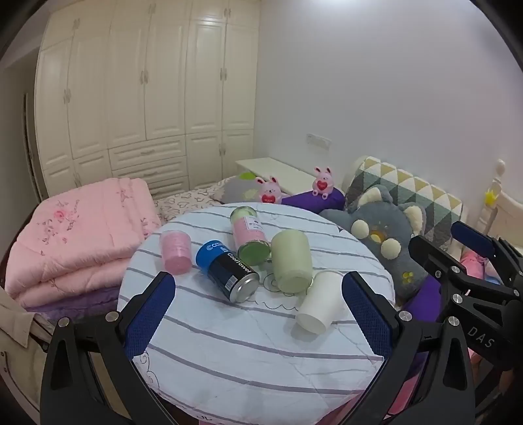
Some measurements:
Distance from the matte pale-green cup at pixel (289, 245) to the pink quilt at pixel (90, 241) in inches? Format: JSON -> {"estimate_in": 32.2}
Is the matte pale-green cup at pixel (289, 245)'s width bigger than 6 inches? Format: JSON -> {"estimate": false}
